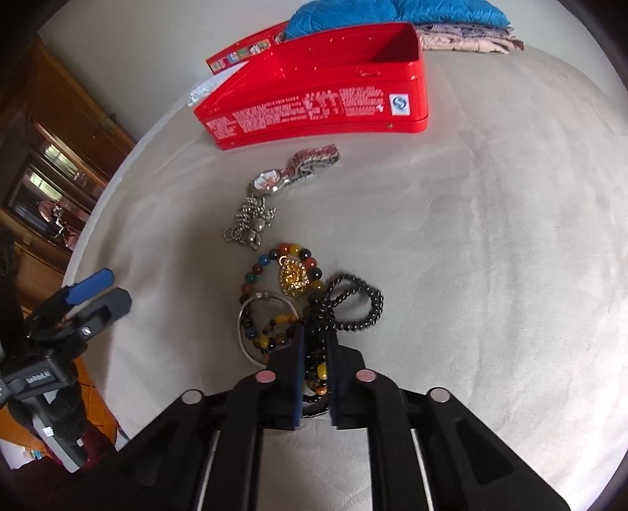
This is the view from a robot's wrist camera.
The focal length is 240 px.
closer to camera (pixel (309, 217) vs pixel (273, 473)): pixel (273, 473)
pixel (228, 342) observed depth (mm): 150
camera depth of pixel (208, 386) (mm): 141
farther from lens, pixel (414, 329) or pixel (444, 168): pixel (444, 168)
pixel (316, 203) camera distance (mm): 173
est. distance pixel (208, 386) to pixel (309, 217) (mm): 140
